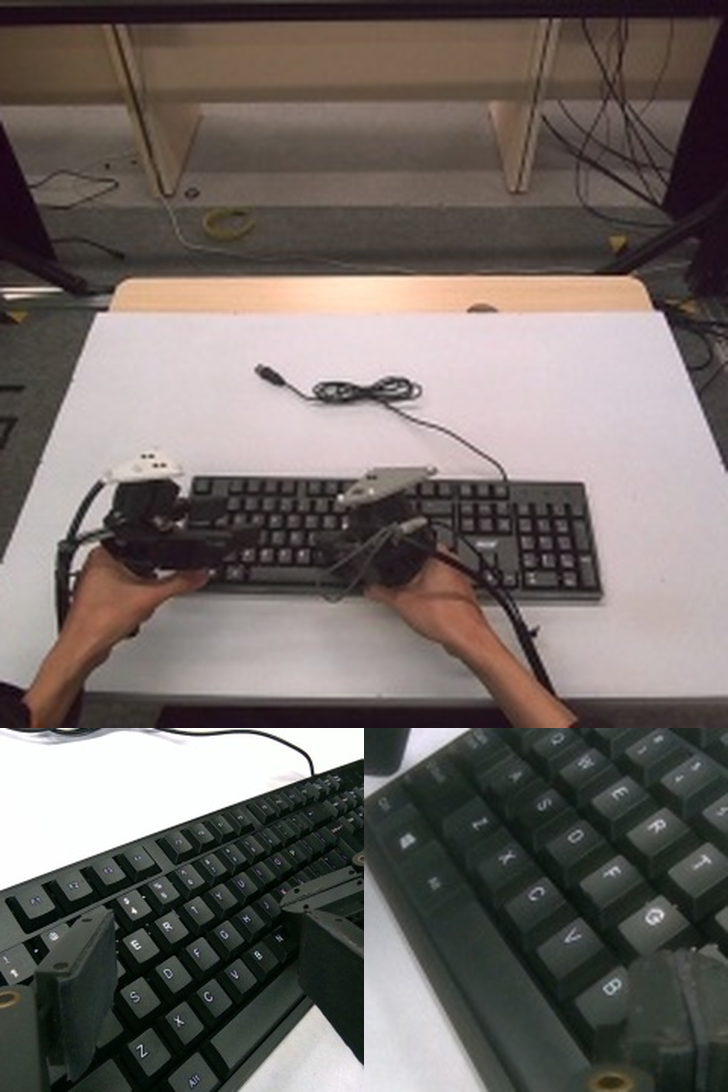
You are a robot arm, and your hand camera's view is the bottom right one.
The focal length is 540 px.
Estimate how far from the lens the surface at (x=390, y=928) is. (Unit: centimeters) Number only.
18.7
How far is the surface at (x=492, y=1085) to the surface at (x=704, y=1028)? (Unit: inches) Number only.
2.7
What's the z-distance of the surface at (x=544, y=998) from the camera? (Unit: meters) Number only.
0.131
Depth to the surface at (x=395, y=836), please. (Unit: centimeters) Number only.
18.6
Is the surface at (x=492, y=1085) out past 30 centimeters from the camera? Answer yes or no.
no
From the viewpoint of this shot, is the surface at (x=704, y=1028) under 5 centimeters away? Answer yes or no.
no
